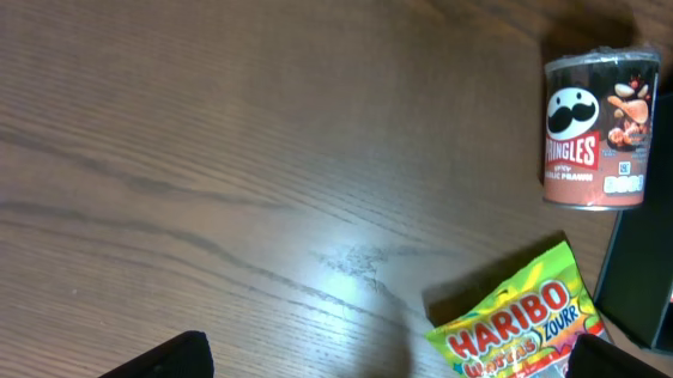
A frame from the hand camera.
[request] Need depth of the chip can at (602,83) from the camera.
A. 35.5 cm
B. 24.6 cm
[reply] B
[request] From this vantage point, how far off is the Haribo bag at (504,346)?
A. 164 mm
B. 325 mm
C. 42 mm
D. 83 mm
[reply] B
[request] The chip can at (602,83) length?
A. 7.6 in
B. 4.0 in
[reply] B
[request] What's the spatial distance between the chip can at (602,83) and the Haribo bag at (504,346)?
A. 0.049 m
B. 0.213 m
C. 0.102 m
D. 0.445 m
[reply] B
